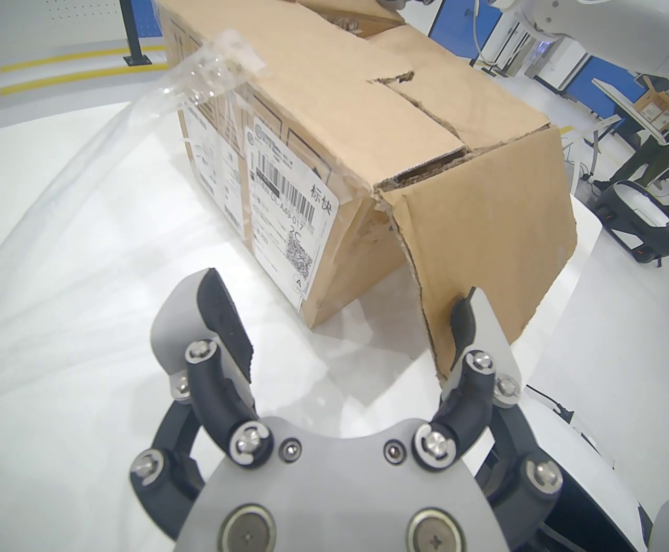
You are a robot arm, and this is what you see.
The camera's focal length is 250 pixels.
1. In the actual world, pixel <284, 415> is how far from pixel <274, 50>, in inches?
9.7 in
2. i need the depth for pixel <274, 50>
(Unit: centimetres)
13.9 cm
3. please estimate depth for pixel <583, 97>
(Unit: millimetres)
3587 mm
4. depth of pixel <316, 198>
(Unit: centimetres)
12.7 cm
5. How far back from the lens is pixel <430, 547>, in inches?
1.7 in
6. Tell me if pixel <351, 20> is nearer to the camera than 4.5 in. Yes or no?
No
